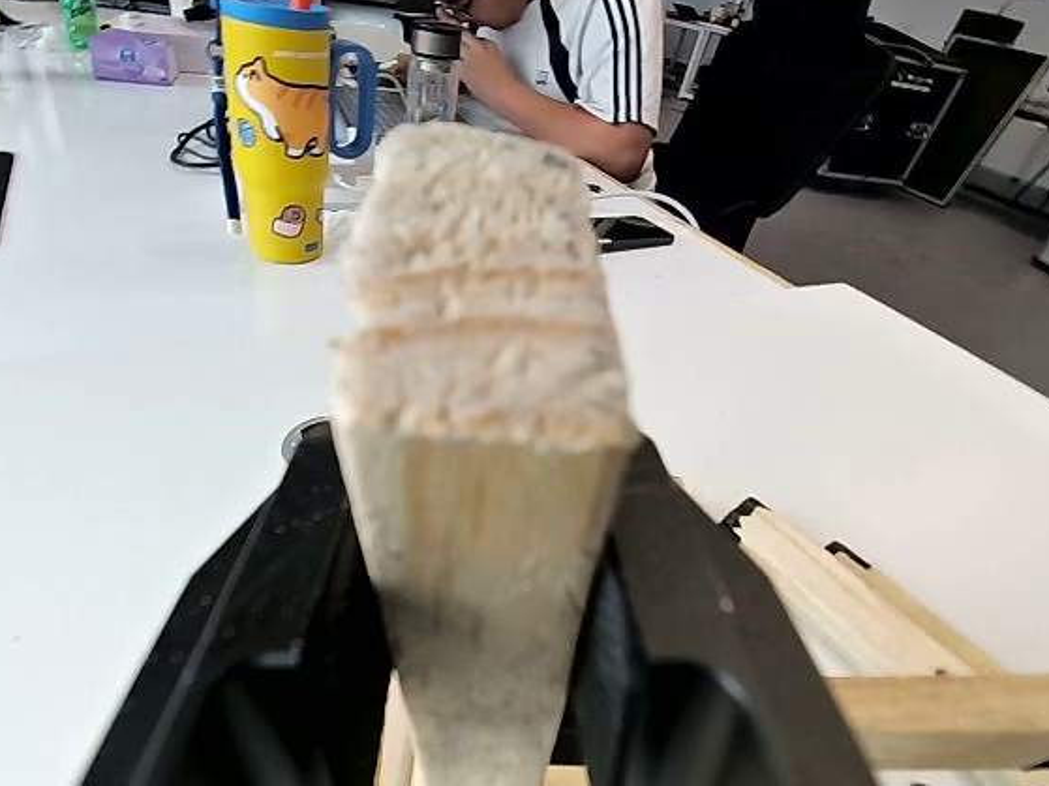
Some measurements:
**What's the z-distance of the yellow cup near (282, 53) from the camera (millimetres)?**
445 millimetres.

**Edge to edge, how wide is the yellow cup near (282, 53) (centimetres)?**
13.4 centimetres.

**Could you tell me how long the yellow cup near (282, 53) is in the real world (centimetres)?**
20.8 centimetres.

